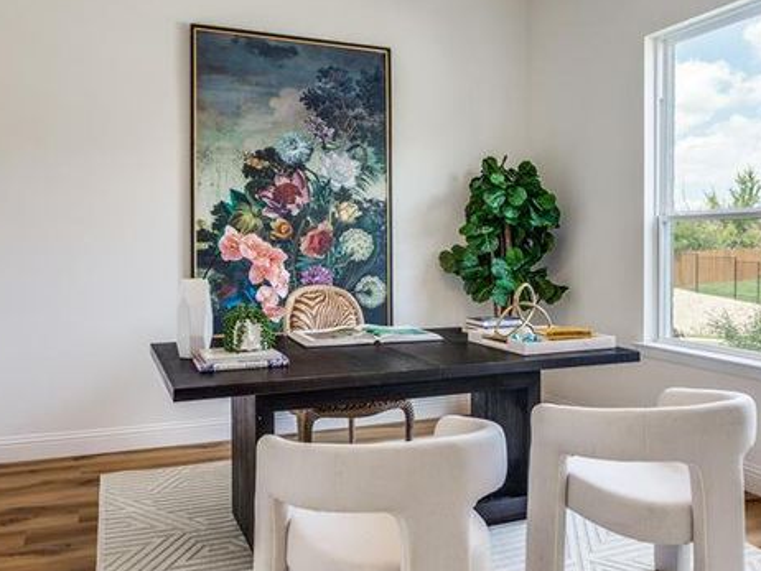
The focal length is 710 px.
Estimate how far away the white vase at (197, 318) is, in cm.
239.5
